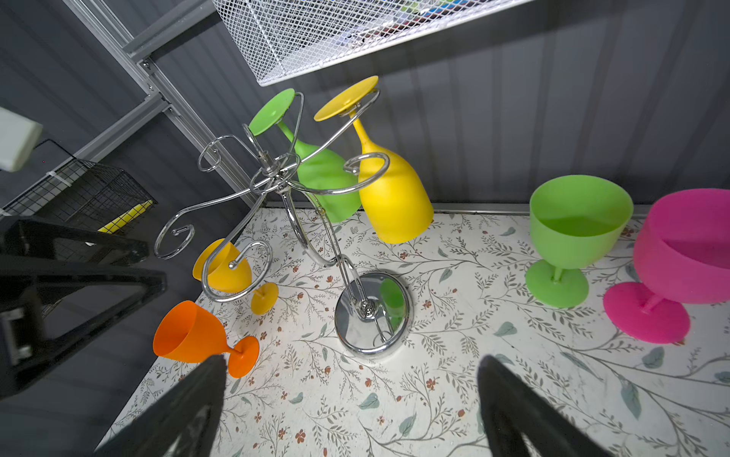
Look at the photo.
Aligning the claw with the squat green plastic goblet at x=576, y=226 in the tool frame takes 28.8 cm right and 6.1 cm down.
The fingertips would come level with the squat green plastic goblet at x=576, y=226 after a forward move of 22.2 cm.
